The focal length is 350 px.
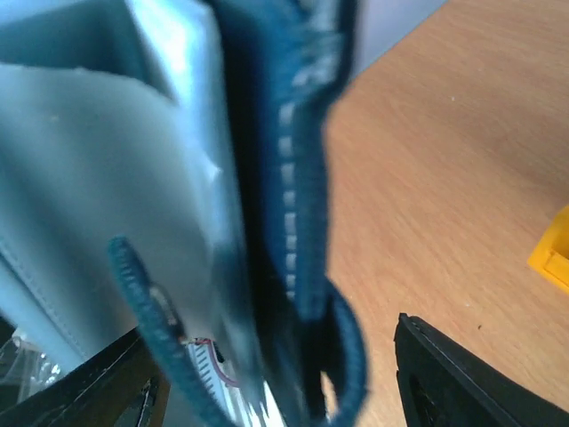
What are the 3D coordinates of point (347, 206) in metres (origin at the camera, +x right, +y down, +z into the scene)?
(0.099, -0.006, 0.533)

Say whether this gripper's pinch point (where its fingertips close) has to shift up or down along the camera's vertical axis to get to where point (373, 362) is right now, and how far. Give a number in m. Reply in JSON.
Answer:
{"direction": "down", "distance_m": 0.141}

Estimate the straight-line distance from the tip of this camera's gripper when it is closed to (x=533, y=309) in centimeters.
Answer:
36.1

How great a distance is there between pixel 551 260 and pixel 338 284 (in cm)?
23.9

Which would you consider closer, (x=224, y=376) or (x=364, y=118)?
(x=224, y=376)

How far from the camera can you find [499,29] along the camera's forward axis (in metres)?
0.546

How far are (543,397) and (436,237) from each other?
188 mm

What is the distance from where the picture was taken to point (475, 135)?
47.7cm

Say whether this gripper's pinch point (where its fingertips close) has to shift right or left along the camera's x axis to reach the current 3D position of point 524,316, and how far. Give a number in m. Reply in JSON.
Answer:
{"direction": "right", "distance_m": 0.243}

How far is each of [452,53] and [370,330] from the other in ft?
1.533

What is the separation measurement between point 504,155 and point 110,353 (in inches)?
19.66

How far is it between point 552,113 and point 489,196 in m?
0.135

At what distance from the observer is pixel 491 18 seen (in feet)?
1.863

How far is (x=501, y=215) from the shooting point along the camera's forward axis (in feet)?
1.334

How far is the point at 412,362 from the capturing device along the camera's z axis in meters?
0.087

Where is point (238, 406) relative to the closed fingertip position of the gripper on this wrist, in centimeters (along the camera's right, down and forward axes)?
(-5.8, 22.5, 36.6)

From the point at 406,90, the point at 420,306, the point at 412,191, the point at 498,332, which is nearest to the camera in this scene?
the point at 498,332

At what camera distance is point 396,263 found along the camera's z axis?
0.447 metres

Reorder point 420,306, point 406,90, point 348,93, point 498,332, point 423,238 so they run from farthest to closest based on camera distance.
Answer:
point 348,93 > point 406,90 > point 423,238 > point 420,306 > point 498,332

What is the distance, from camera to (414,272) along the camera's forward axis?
429mm

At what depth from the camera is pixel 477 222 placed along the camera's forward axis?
1.369 feet

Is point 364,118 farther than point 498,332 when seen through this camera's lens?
Yes

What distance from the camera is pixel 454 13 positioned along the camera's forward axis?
2.030 feet

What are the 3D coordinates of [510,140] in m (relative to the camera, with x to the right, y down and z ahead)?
(0.295, -0.090, 0.446)

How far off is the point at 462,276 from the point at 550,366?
0.366 feet

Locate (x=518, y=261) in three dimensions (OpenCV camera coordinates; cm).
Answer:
(25.6, 5.4, 37.4)

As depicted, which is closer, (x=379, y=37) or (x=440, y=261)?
(x=440, y=261)
